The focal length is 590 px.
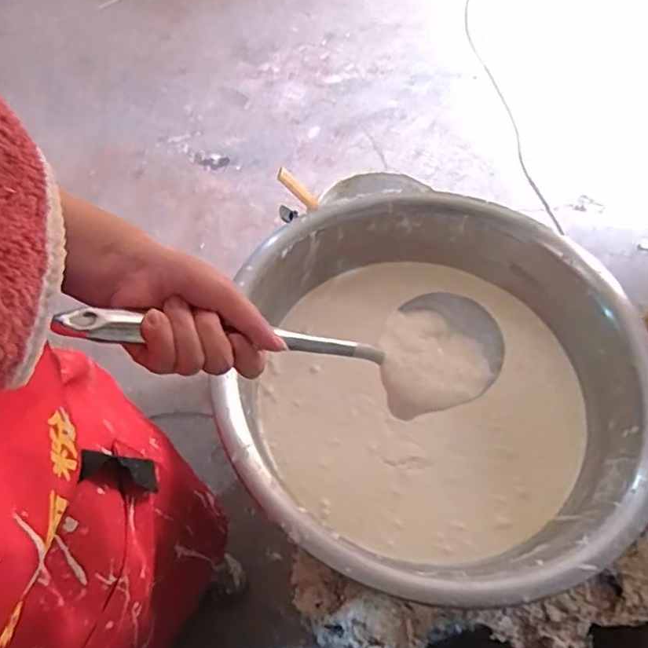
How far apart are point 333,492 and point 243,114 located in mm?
1618

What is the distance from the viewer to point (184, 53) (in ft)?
7.22

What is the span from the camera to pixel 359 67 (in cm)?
218.6

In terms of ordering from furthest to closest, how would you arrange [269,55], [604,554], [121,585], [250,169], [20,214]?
[269,55]
[250,169]
[604,554]
[121,585]
[20,214]

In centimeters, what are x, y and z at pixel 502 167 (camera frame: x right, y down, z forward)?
(55.2, -48.9, 192.1)

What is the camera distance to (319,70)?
7.179 feet

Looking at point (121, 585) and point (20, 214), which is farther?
point (121, 585)

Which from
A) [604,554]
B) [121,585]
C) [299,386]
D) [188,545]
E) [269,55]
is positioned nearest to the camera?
[121,585]

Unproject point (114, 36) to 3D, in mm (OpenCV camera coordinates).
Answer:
(-863, -1185, 2374)

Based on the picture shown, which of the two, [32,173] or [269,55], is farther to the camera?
[269,55]

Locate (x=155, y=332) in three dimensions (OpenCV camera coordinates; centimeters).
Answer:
(-10.2, 0.5, 35.2)

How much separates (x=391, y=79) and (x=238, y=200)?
0.77 meters

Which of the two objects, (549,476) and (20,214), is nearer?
(20,214)

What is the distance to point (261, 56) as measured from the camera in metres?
2.20

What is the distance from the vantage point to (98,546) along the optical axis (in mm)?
429

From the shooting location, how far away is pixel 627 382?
0.74 m

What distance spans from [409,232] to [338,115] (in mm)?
1323

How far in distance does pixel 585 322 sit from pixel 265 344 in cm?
53.5

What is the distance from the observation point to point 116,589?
46.1cm

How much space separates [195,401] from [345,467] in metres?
0.84

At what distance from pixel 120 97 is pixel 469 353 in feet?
6.50

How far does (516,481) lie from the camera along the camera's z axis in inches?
29.55

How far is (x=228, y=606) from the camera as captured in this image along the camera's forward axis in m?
1.25
